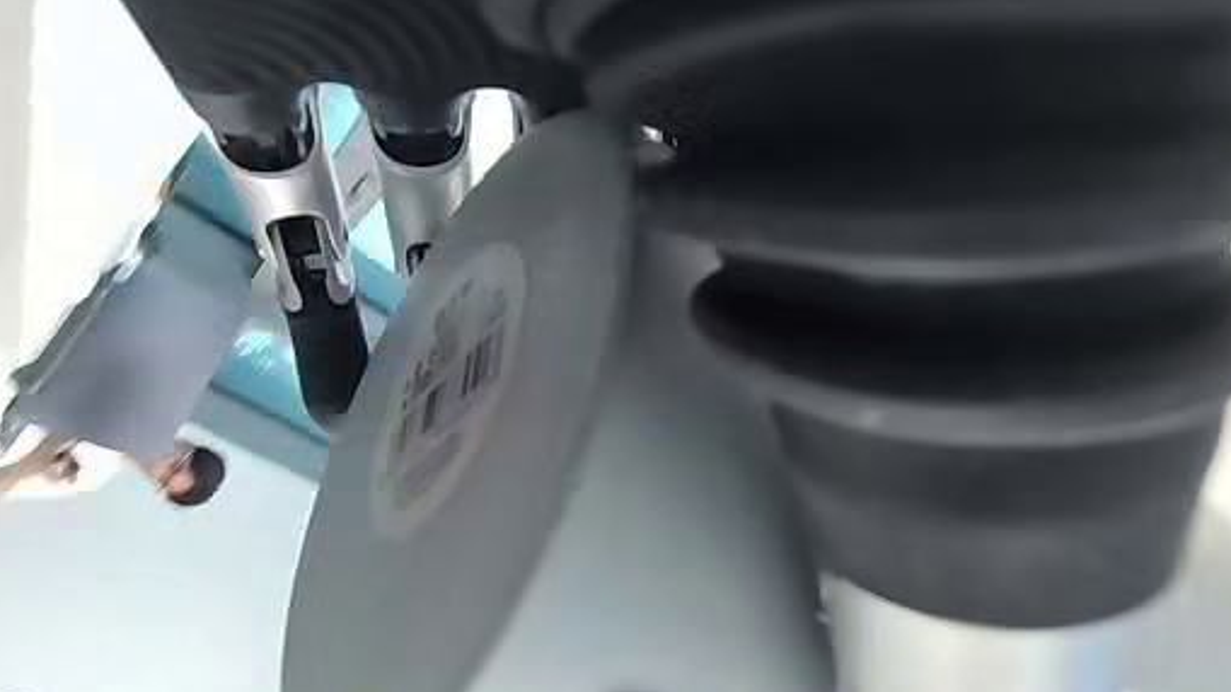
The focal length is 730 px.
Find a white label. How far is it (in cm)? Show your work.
Location: (460, 349)
Edge pixels: (395, 535), (501, 244)
Size in pixels = sqrt((501 - 395)^2 + (535 - 244)^2) = 310 px
Actual size: about 4.2 cm
Distance from the camera = focal length * actual size / size in pixels = 730 * 4.2 / 310 = 9.9 cm
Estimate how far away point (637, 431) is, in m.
0.07
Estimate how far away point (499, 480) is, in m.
0.08
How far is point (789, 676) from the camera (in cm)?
7.8
